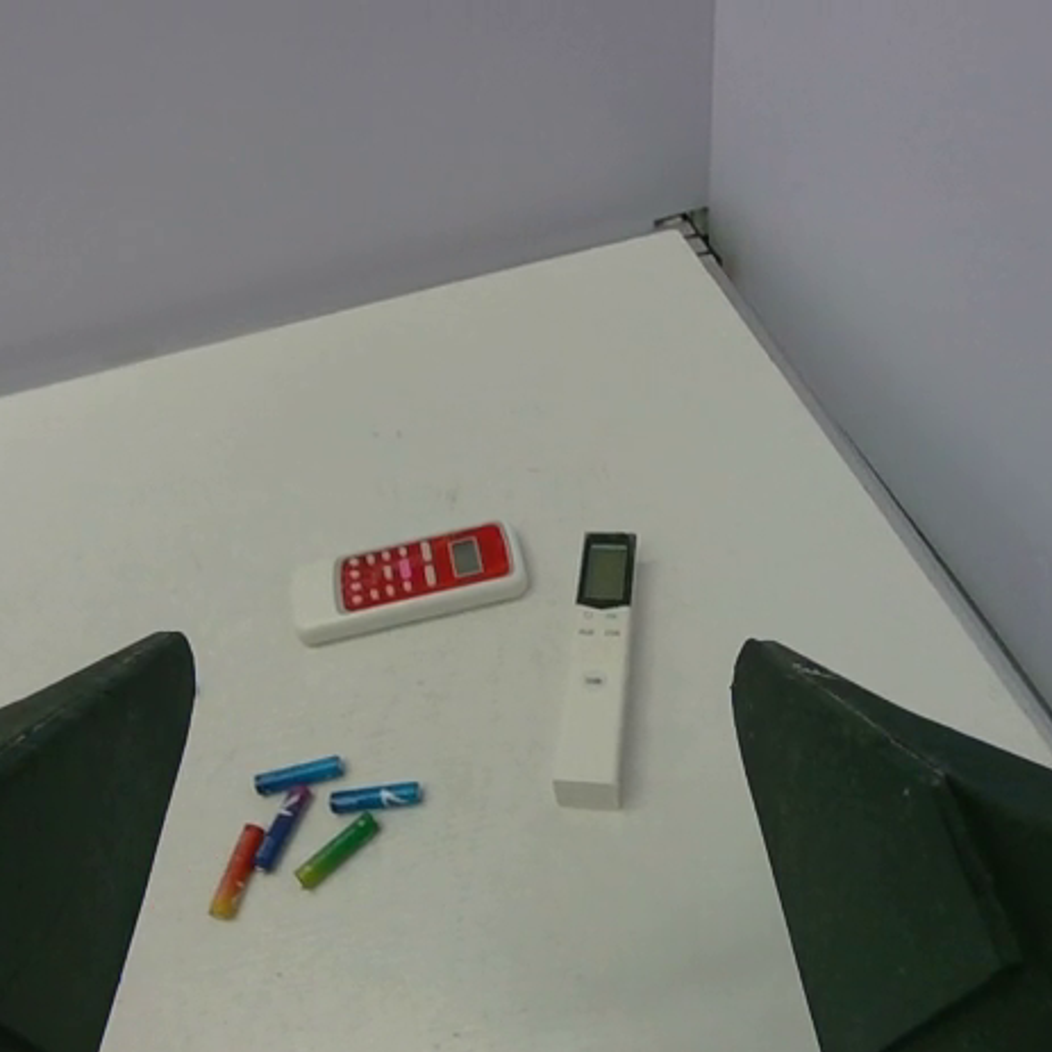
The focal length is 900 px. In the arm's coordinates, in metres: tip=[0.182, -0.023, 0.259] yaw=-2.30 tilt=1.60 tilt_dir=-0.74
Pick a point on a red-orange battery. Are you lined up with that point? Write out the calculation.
Red-orange battery: at (241, 862)
Where the gripper would land if lowered vertically: (587, 1045)
Offset right in the image ≈ -0.153 m
Offset up in the image ≈ 0.082 m
Image right, in the arm's axes = (cos(yaw), sin(yaw)) = (cos(-2.30), sin(-2.30)) = (-0.666, -0.746)
Image up, in the arm's axes = (-sin(yaw), cos(yaw)) = (0.746, -0.666)
Move = offset right × image right + offset up × image up = -0.153 × (-0.666, -0.746) + 0.082 × (0.746, -0.666) = (0.163, 0.060) m
New position = tip + move = (0.182, -0.023) + (0.163, 0.060) = (0.345, 0.037) m
Length of the move = √(0.163² + 0.060²) = 0.174 m
Lined up (within 0.02 m)? 0.174 ≥ 0.02, so no
